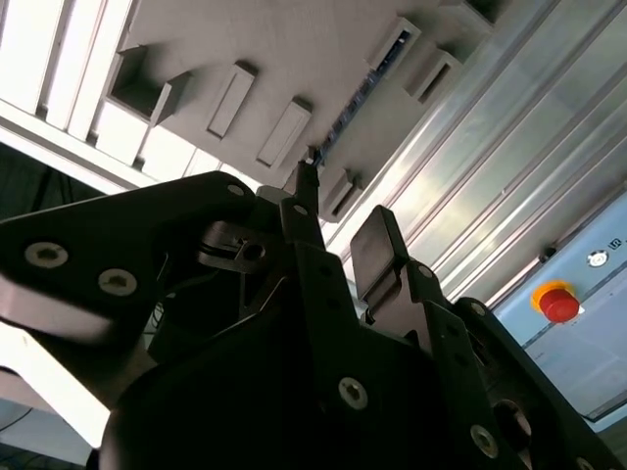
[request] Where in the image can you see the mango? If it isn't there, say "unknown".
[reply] unknown
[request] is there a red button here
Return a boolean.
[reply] True
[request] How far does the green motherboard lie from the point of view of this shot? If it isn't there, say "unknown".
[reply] unknown
